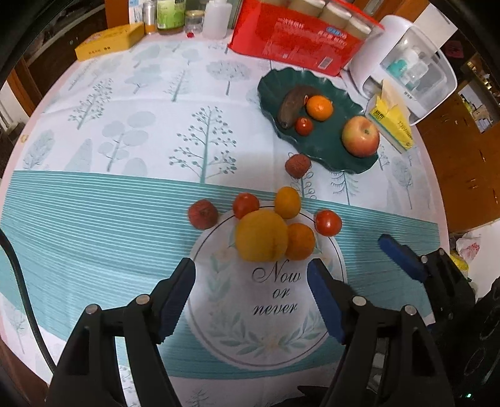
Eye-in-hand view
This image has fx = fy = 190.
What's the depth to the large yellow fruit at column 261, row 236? 165 millimetres.
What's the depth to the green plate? 273 millimetres.
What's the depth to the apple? 244 millimetres.
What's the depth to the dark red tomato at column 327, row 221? 216 millimetres.
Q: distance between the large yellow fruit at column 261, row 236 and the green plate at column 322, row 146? 194 millimetres.
